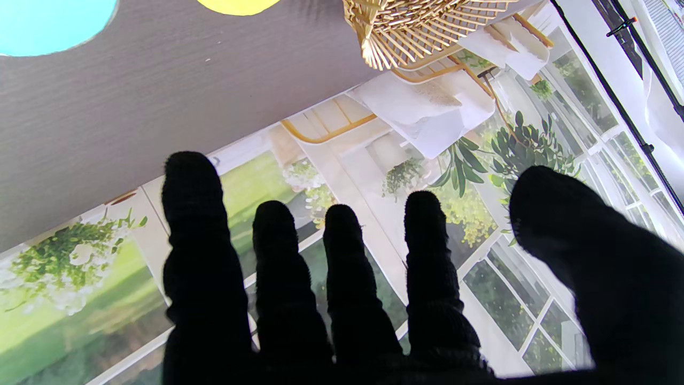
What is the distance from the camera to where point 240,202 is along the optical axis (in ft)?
1.62

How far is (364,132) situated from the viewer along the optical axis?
58.4 cm

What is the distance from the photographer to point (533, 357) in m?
0.55

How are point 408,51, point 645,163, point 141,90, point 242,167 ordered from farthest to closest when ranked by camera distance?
point 645,163 > point 242,167 > point 408,51 > point 141,90

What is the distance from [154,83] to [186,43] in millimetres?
54

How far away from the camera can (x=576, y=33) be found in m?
1.25

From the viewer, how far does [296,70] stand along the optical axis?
408mm

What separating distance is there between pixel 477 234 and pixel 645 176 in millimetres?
918

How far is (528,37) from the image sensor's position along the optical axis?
1.08m

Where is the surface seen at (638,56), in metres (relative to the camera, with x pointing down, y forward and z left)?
(-0.683, 1.463, -1.489)

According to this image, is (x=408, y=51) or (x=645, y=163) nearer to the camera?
(x=408, y=51)

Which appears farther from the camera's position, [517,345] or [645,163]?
[645,163]

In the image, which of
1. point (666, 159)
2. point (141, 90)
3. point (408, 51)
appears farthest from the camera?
point (666, 159)

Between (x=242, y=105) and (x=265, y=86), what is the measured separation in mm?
44

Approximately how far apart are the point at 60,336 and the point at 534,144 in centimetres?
109.5

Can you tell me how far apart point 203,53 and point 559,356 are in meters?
0.78

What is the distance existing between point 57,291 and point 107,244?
0.09m

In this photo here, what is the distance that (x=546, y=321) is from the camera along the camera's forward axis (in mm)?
600

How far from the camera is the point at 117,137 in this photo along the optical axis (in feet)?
1.02

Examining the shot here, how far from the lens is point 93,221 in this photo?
450mm

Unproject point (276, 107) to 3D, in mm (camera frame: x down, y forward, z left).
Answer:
(-138, 488, 122)

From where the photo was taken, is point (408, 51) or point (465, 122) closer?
point (408, 51)

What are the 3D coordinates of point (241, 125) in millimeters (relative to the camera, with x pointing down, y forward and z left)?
(-105, 475, 175)
